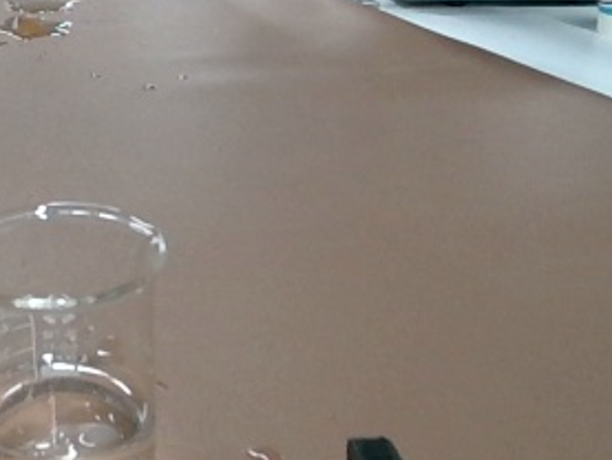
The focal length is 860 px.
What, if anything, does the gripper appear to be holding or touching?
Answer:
The gripper doesn't appear to be holding or touching anything.
Can you tell me which is farther away, the cup near (54, 368) or the spot at (80, 164)?
Answer:
spot at (80, 164)
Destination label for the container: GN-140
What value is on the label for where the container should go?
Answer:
The destination label reads GN-140.
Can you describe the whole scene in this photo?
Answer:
A clear glass beaker with some colorless liquid in it stands at the lower left of a brown surface. Small drops and a puddle of liquid lie on the surface, mostly toward the upper left. A white area is visible at the upper right, and a small dark piece pokes in at the bottom edge.
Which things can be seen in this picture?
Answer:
Glass beaker, clear liquid, spilled drops, brown surface, white area, dark piece at the bottom edge
Hey, which is nearer the camera, the spot at (199, 140) or the spot at (588, 425)?
Answer:
spot at (588, 425)
Please report the distance between the lens and the spot at (206, 352). Answer in mm. Number only.
Answer:
264
Which one is farther, camera-wise: the spot at (440, 458) or the spot at (155, 304)?
Answer:
spot at (155, 304)
